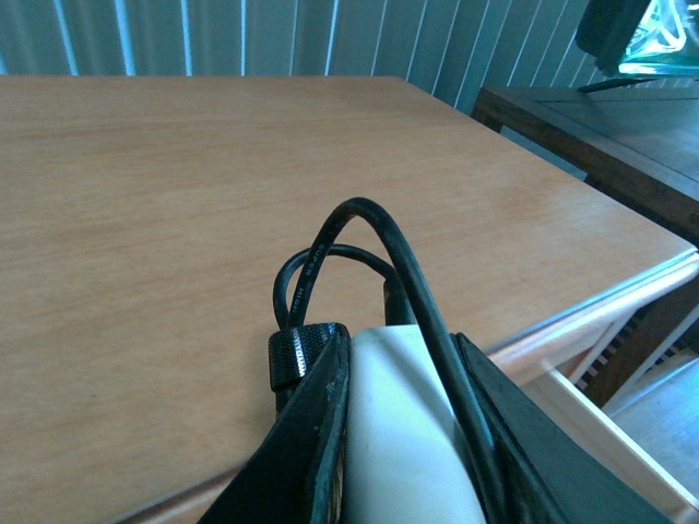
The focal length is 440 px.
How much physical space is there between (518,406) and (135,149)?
33.6cm

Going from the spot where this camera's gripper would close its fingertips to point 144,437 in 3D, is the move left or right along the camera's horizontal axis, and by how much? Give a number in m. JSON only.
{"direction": "left", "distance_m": 0.082}

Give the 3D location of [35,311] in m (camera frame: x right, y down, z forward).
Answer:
(-0.135, 0.018, 0.185)

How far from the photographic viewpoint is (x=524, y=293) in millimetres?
253

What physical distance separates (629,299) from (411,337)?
0.781 feet

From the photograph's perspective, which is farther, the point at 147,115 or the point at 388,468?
the point at 147,115

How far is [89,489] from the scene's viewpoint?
134 millimetres

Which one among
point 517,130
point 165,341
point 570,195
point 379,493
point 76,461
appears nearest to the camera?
point 379,493

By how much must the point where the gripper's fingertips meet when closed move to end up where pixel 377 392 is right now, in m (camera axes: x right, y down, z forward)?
(-0.005, 0.005, -0.020)

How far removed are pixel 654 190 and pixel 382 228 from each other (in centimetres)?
53.0

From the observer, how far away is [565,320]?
235mm

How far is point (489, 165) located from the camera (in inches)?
15.90

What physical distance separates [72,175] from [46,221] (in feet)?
0.186

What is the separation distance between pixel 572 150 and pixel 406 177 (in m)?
0.354

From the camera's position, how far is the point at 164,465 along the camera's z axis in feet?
0.475

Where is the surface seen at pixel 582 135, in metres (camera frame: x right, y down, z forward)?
(0.317, -0.181, 0.587)

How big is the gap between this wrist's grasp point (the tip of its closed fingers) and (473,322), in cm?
13.7

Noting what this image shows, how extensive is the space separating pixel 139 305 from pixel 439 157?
0.967 feet

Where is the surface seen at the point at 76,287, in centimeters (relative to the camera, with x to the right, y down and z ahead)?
(-12.7, 0.9, 20.2)

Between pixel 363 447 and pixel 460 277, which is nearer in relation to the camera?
pixel 363 447

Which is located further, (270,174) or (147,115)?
(147,115)

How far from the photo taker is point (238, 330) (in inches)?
7.84

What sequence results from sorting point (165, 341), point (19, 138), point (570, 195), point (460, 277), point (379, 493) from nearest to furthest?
1. point (379, 493)
2. point (165, 341)
3. point (460, 277)
4. point (19, 138)
5. point (570, 195)

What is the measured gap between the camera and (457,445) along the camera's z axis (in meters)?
0.072

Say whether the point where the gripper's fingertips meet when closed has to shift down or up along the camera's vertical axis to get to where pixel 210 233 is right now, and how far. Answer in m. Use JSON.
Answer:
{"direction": "up", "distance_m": 0.040}

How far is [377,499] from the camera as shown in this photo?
0.067 meters

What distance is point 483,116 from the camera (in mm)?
738
